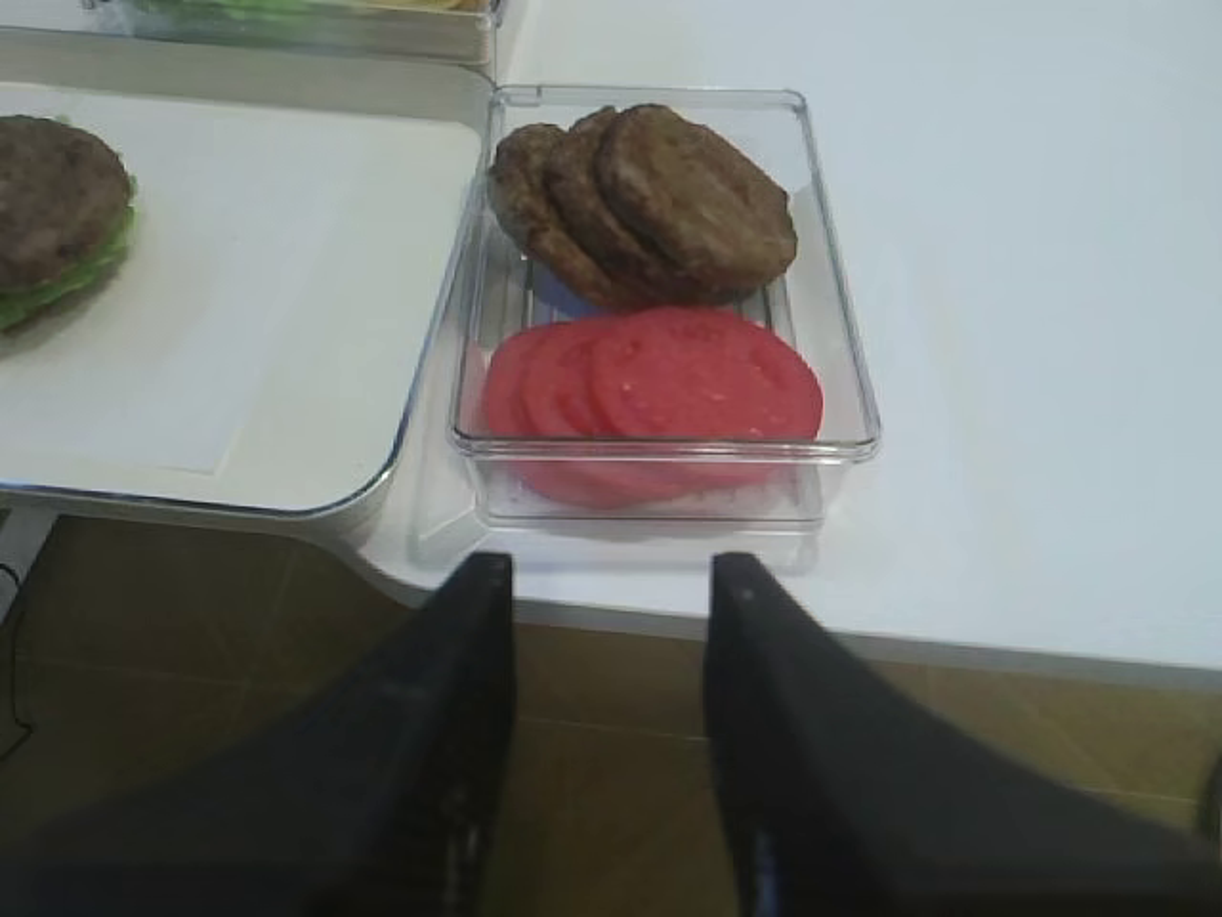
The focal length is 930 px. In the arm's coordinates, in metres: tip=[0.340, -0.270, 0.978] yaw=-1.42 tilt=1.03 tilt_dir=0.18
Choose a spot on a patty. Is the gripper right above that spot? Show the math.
Patty: at (65, 186)
Spot straight below the gripper: (636, 889)
Error right in the image ≈ -0.212 m
Error up in the image ≈ 0.236 m
Image right, in the arm's axes = (cos(yaw), sin(yaw)) = (cos(-1.42), sin(-1.42)) = (0.150, -0.989)
Image up, in the arm's axes = (-sin(yaw), cos(yaw)) = (0.989, 0.150)
Move = error right · image right + error up · image up = -0.212 · (0.150, -0.989) + 0.236 · (0.989, 0.150) = (0.202, 0.245) m
Target = tip + move = (0.340, -0.270) + (0.202, 0.245) = (0.542, -0.025) m
Distance to move = √(0.202² + 0.245²) = 0.318 m
Lined up (within 0.02 m)? 0.318 ≥ 0.02, so no
